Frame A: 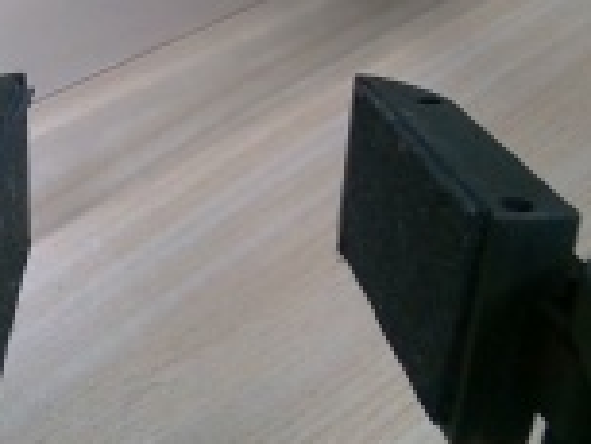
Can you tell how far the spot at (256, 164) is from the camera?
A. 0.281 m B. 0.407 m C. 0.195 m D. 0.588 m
C
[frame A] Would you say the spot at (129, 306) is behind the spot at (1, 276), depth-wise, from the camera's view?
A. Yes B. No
A
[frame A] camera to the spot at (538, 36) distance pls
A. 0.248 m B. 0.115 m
A
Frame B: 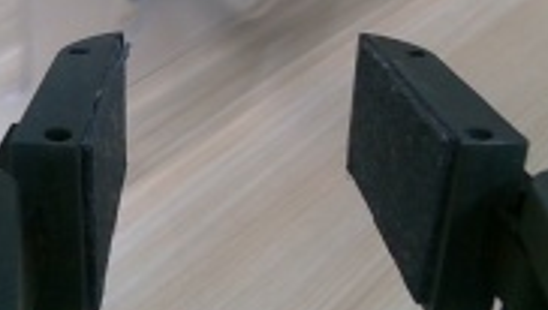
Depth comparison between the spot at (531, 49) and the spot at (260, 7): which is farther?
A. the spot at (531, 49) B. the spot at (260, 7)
A
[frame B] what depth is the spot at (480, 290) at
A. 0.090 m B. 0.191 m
A
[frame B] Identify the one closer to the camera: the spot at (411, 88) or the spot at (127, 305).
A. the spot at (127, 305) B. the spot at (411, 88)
B
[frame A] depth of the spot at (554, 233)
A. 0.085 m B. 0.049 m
A
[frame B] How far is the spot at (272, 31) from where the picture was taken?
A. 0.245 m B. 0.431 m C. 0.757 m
A
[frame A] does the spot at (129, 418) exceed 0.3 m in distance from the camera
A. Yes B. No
B
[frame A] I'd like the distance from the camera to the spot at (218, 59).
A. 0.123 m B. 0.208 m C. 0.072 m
B
